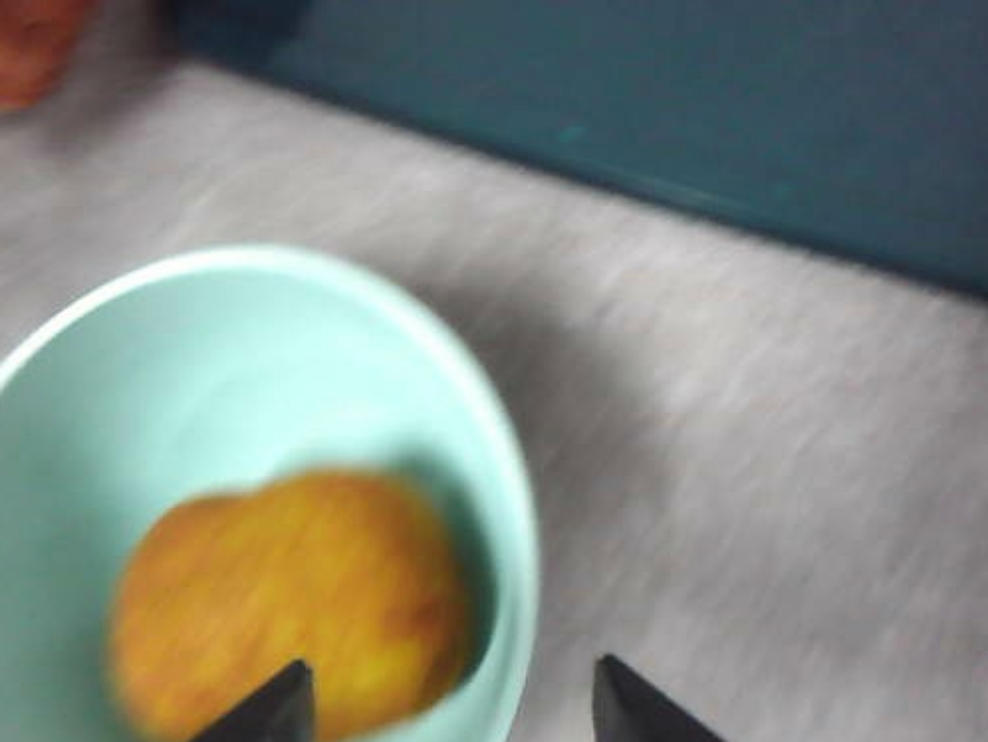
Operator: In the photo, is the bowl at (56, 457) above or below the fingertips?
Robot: above
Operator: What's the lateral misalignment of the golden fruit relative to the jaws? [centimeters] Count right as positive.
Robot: -3.1
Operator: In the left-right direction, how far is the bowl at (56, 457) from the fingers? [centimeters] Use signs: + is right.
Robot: -8.3
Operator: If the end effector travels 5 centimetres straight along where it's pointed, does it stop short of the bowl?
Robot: yes
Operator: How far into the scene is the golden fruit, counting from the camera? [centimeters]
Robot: 16.3
